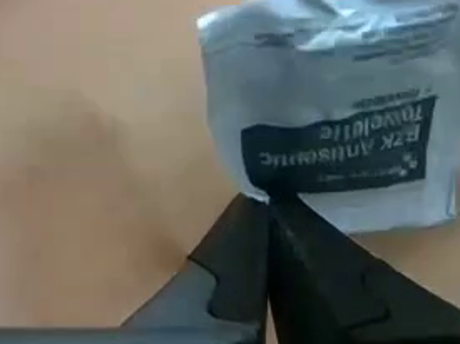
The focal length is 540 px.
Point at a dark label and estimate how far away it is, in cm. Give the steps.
Location: (357, 152)
Endpoints: (247, 168), (428, 138)
Apparent size = sqrt((428 - 247)^2 + (168 - 138)^2) = 183 px
Physical size: about 3.1 cm
Depth = focal length * physical size / apparent size = 540 * 3.1 / 183 = 9.1 cm
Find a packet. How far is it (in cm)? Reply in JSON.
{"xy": [345, 67], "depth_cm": 8.1}
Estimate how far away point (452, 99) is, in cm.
8.6
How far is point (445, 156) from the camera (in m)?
0.094
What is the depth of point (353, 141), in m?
0.091
